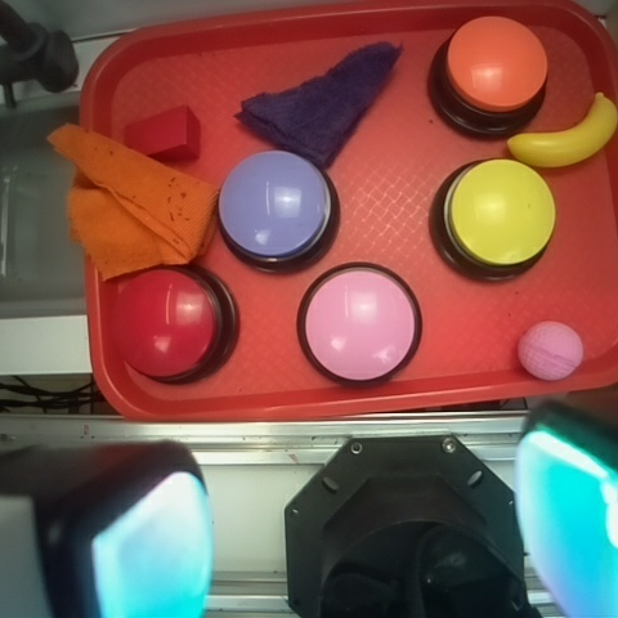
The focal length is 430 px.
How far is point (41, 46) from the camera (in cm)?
28.6
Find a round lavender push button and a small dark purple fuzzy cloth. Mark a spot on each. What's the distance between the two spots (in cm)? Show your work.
Round lavender push button: at (274, 206), depth ~ 27.9 cm
Small dark purple fuzzy cloth: at (321, 106), depth ~ 29.9 cm
Gap in the image plane ~ 8.3 cm
Depth gap = 29.9 - 27.9 = 2.0 cm
Straight-line distance = sqrt(gap in the image plane**2 + depth gap**2) = sqrt(8.3**2 + 2.0**2) = 8.5 cm
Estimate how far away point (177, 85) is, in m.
0.317
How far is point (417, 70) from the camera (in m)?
0.320
